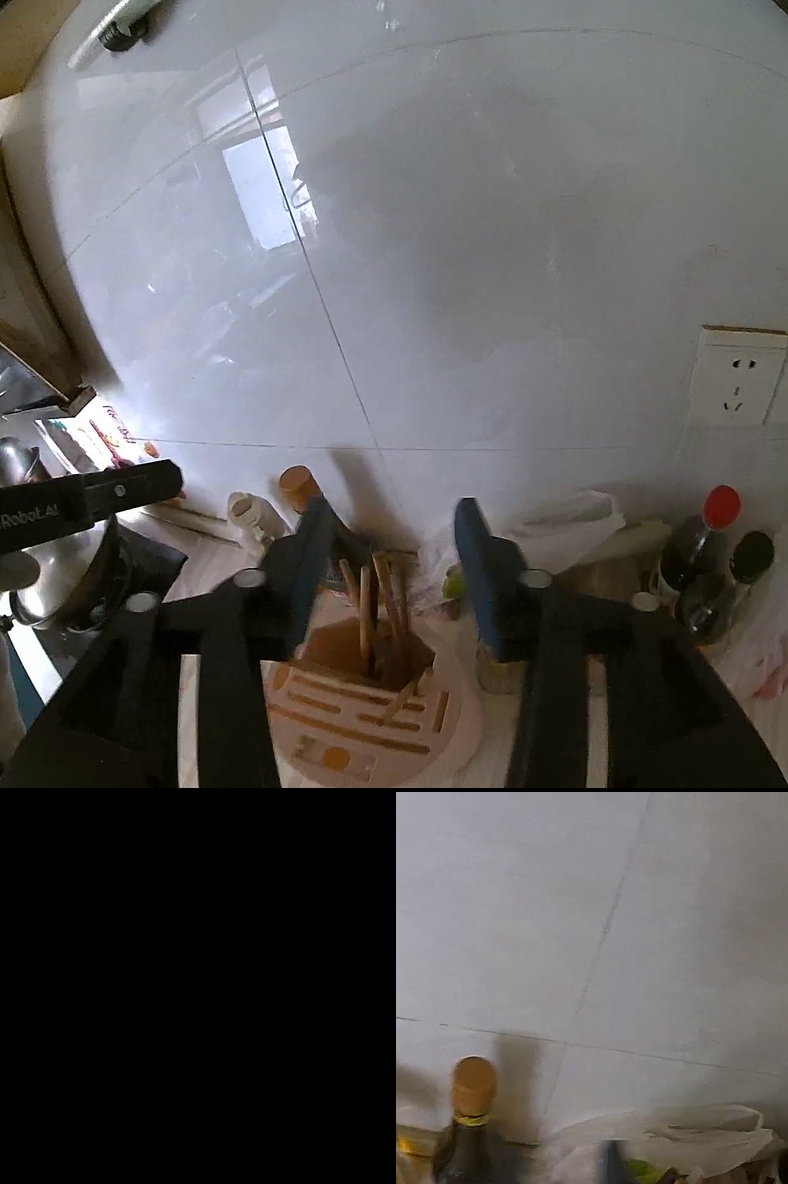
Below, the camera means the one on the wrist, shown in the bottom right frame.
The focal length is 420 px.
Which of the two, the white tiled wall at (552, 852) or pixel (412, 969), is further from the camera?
The farther one is pixel (412, 969).

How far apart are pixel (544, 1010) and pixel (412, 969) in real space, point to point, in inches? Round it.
The distance is about 4 inches.

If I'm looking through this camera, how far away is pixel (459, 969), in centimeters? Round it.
The depth is 28 centimeters.

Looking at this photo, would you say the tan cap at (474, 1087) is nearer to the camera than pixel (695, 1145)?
yes

